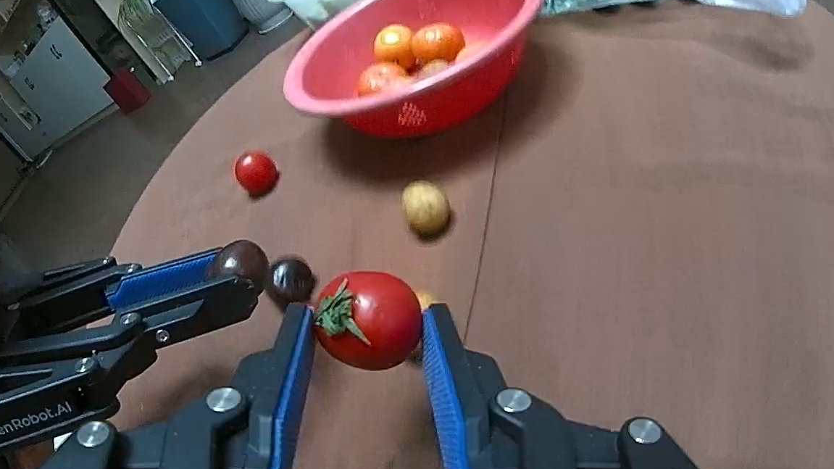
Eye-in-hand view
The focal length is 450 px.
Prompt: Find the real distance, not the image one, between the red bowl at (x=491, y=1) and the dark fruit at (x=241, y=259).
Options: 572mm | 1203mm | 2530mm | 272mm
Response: 272mm

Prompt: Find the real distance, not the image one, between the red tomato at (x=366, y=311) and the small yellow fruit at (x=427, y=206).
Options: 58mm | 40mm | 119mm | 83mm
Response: 119mm

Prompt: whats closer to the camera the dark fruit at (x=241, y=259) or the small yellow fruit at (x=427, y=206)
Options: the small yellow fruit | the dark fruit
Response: the dark fruit

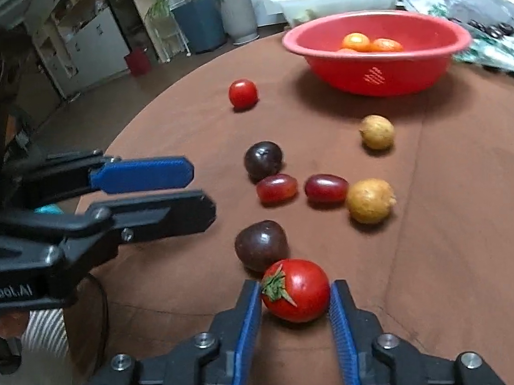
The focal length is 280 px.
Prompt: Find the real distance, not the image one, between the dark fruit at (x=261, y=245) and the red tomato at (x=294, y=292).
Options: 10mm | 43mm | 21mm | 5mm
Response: 43mm

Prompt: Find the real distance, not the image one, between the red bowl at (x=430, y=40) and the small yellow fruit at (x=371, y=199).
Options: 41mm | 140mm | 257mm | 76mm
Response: 257mm

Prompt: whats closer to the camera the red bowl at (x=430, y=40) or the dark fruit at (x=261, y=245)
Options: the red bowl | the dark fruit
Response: the dark fruit

